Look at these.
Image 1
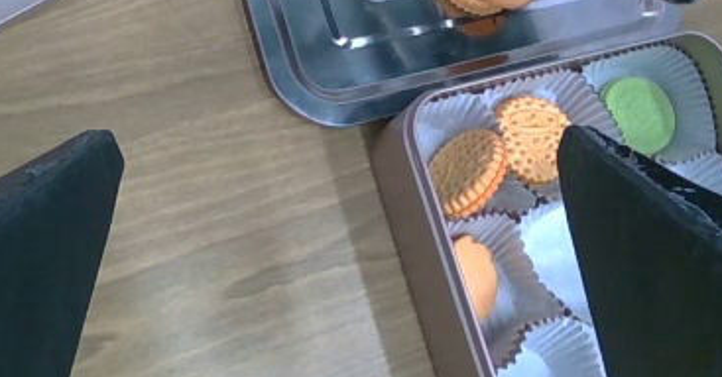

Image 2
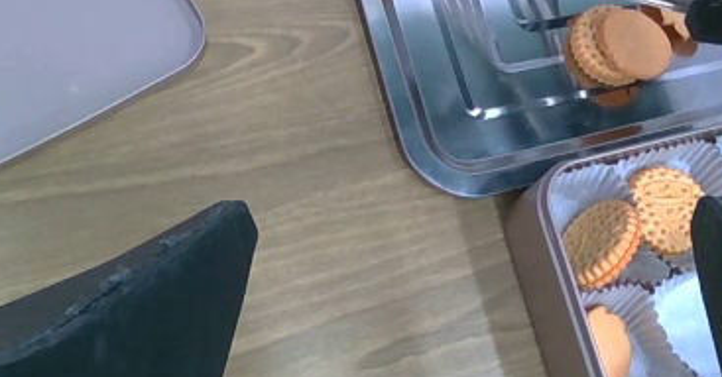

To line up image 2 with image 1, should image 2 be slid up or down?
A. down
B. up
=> B
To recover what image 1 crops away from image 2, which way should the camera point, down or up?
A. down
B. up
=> B
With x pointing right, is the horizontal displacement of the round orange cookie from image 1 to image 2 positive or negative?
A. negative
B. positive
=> B
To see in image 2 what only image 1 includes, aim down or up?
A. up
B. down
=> B
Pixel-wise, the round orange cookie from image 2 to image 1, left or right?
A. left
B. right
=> A
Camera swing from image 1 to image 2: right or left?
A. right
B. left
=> B
